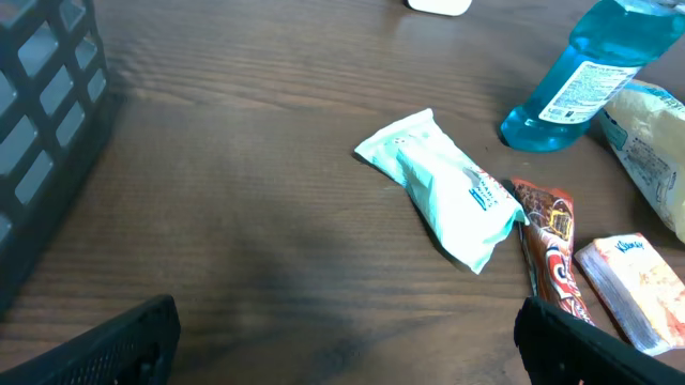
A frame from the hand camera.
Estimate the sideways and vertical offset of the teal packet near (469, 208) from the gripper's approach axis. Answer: It's 83 mm right and 37 mm down.
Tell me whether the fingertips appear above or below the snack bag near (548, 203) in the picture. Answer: In the picture, the fingertips are below the snack bag near (548, 203).
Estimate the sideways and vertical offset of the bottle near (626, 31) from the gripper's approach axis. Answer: It's 184 mm right and 68 mm up in the gripper's frame.
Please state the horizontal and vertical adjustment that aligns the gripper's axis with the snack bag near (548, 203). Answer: Shift 150 mm right and 46 mm down.
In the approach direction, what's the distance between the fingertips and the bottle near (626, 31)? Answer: It's 177 mm.
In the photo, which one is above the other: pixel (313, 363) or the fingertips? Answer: The fingertips appear above pixel (313, 363) in the photo.
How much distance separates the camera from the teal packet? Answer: Estimated at 229 mm.
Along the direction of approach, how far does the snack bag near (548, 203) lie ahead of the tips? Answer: Around 154 mm to go.
